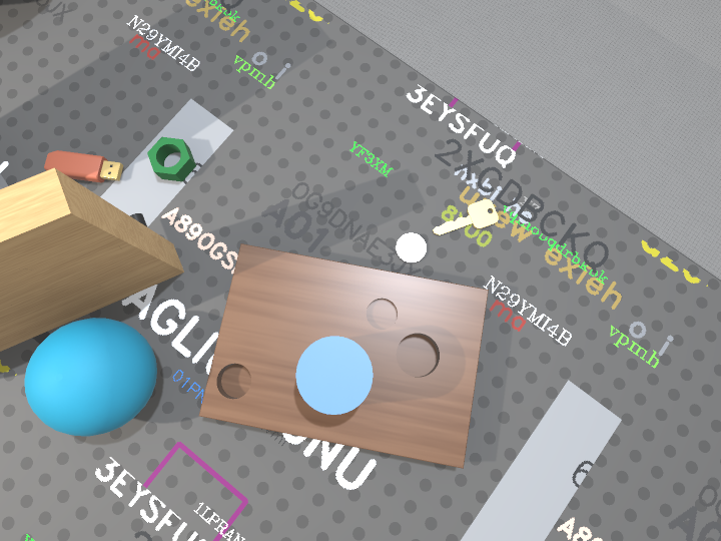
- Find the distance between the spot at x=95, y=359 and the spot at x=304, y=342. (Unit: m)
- 0.114 meters
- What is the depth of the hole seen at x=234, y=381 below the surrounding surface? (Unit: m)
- 0.010 meters
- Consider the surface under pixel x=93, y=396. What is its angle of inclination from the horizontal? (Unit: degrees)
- 35 deg
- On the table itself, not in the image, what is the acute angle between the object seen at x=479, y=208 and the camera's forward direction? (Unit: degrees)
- 69 deg
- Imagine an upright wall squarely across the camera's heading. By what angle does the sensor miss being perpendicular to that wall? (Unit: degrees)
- 11 deg
